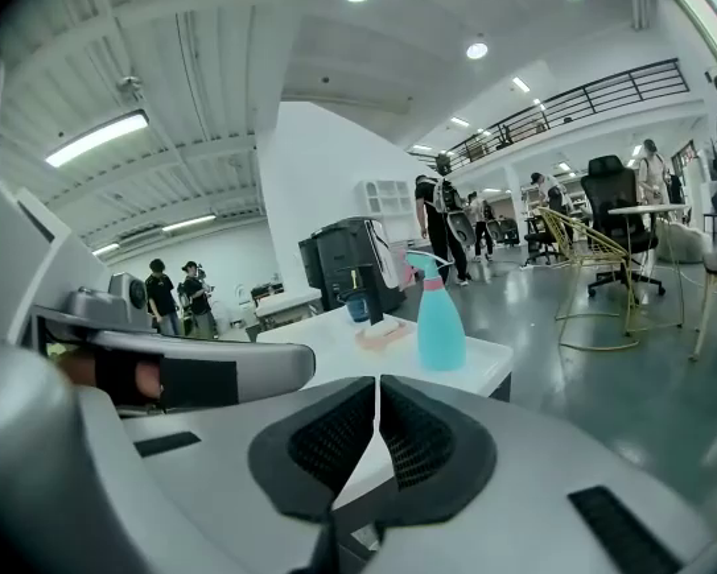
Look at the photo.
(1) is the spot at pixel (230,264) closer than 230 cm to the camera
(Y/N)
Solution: N.
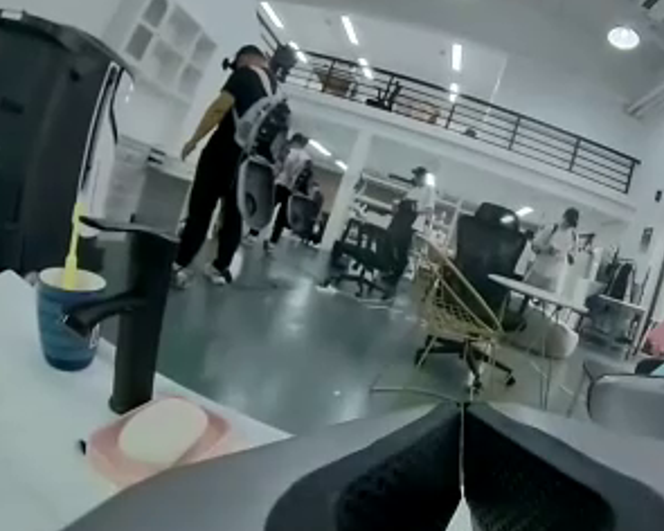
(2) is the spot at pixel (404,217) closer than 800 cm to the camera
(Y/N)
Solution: Y.
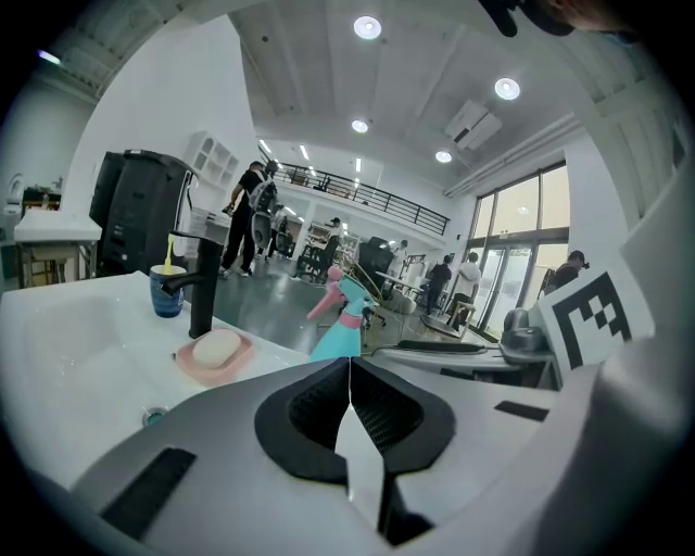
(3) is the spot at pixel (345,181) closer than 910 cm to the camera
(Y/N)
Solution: Y.
